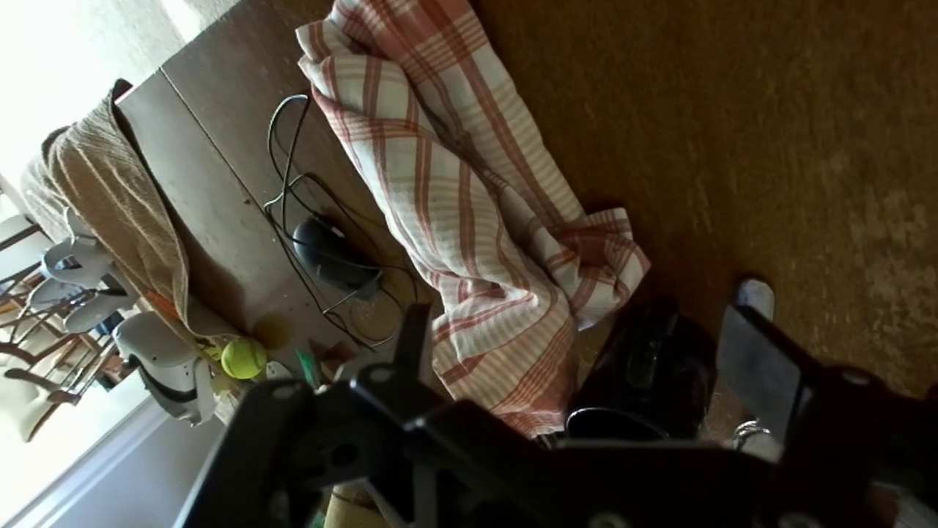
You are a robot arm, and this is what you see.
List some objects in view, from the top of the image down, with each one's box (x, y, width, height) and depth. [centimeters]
1. red striped cloth: [298, 0, 351, 435]; 36.2 cm
2. brown towel: [22, 81, 200, 260]; 74.1 cm
3. black computer mouse: [292, 213, 89, 87]; 52.9 cm
4. black mug: [566, 298, 150, 143]; 31.9 cm
5. yellow tennis ball: [221, 337, 46, 43]; 82.1 cm

